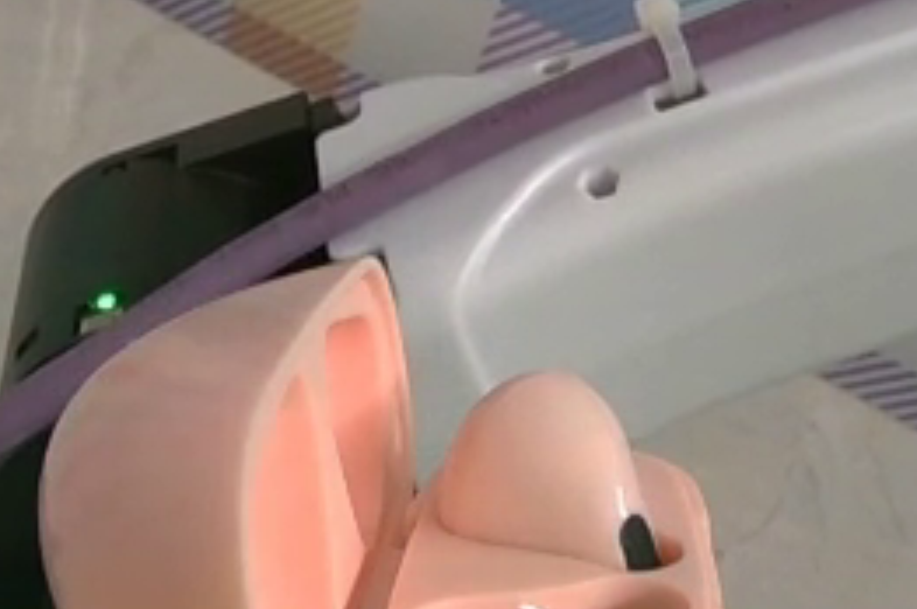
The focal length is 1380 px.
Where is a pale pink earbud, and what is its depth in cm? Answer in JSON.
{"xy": [537, 477], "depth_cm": 8.6}
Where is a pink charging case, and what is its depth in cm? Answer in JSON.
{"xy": [257, 589], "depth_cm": 6.6}
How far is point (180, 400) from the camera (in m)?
0.071
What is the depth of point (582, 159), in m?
0.206
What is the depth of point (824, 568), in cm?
62.3
